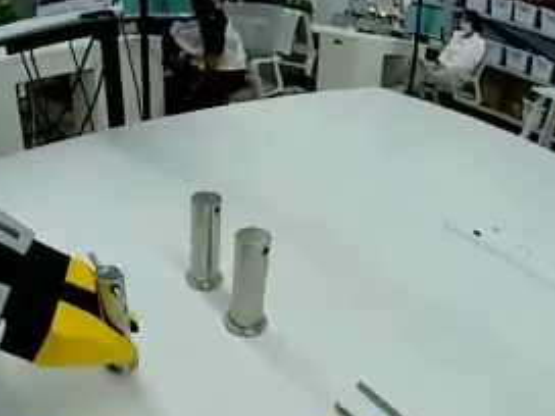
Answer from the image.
A string stretched from point (x=494, y=382) to point (x=188, y=406) would measure 8 in.
A string stretched from point (x=156, y=149) to point (x=331, y=62) would measure 123 in.
A string stretched from point (x=345, y=13) to point (x=274, y=382) would measure 240 in.
The estimated depth of point (x=156, y=149) from the camera is 21 in.
By my estimate, point (x=345, y=13) is 219 in from the camera.
Looking at point (x=494, y=382) and point (x=331, y=62), the one further back is point (x=331, y=62).
Of point (x=188, y=406) and point (x=180, y=310), the camera is farther from point (x=180, y=310).
Measured from the camera, point (x=274, y=382) is 9 in away.
